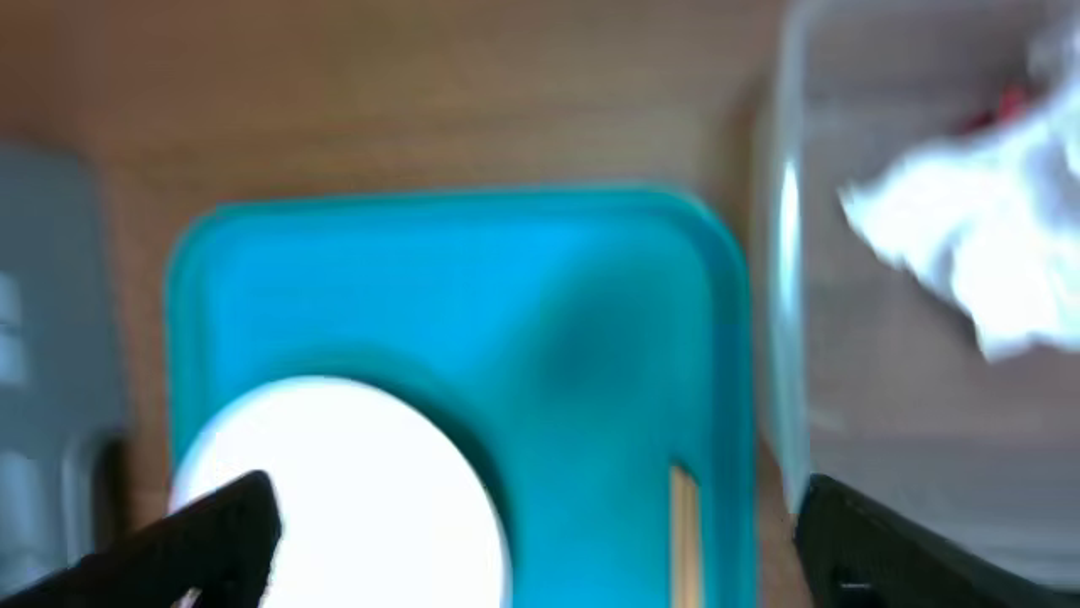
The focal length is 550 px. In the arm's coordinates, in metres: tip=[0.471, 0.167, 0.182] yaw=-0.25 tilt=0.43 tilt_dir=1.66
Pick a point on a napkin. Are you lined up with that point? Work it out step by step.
Napkin: pixel (977, 254)
Going straight down, the gripper lands at: (591, 361)
Gap right in the image ≈ 0.163 m
Gap up in the image ≈ 0.053 m
Image right, in the arm's axes = (cos(yaw), sin(yaw)) = (cos(-0.25), sin(-0.25)) = (0.969, -0.247)
Image up, in the arm's axes = (-sin(yaw), cos(yaw)) = (0.247, 0.969)
Move = gap right * image right + gap up * image up = 0.163 * (0.969, -0.247) + 0.053 * (0.247, 0.969) = (0.171, 0.011) m
Target = tip + move = (0.471, 0.167) + (0.171, 0.011) = (0.642, 0.178) m
Length of the move = sqrt(0.171^2 + 0.011^2) = 0.171 m
Lined up (within 0.02 m)? 0.171 >= 0.02, so no
